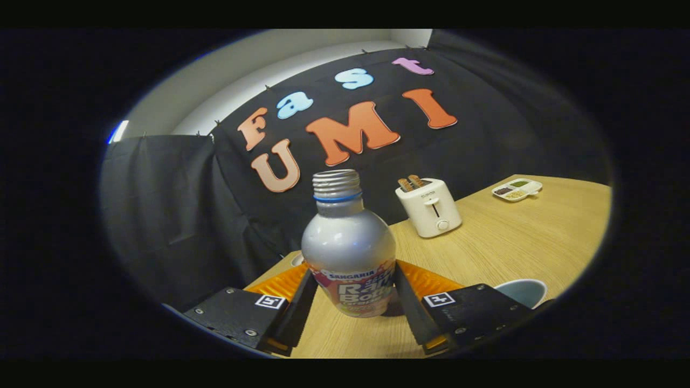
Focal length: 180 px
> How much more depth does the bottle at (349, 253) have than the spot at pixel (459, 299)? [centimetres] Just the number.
3.4
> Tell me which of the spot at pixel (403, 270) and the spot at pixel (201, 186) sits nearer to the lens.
spot at pixel (403, 270)
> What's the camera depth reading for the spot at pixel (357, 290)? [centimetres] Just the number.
10.6
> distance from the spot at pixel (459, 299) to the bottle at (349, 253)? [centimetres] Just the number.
6.9
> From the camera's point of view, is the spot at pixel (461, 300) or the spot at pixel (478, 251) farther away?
spot at pixel (478, 251)
